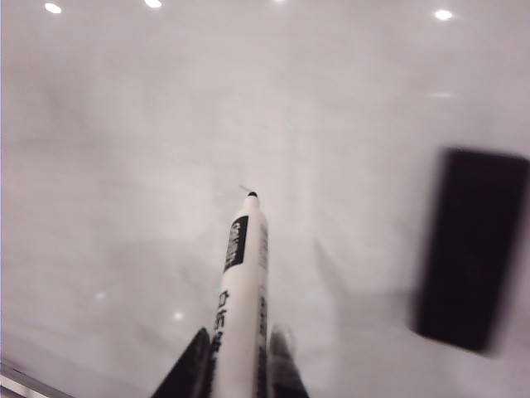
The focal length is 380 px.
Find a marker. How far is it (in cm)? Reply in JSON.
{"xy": [240, 274], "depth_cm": 11.6}
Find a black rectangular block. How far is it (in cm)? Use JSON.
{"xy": [472, 257], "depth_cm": 23.1}
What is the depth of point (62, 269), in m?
0.425
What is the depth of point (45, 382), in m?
0.495
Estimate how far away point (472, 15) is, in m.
0.227
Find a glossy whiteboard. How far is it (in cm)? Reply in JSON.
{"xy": [166, 124], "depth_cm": 32.7}
